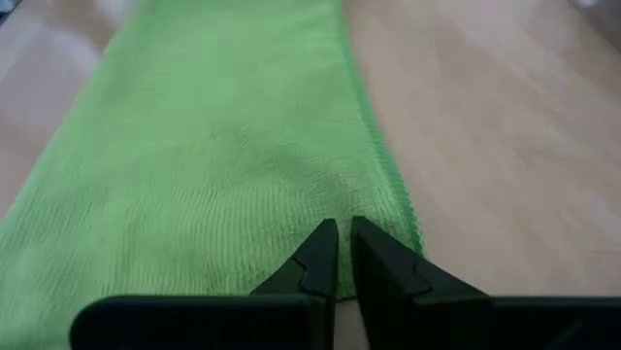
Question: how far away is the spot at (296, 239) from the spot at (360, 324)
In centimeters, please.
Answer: It's about 3.0 cm.

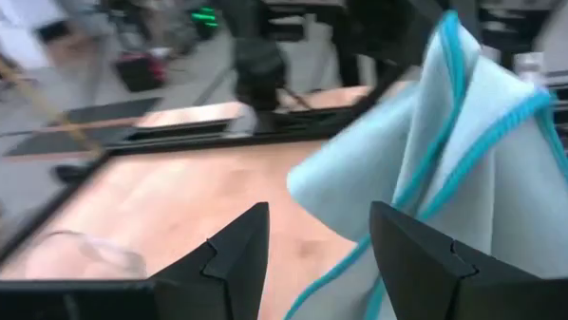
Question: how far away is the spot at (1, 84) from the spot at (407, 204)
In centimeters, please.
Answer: It's about 651.6 cm.

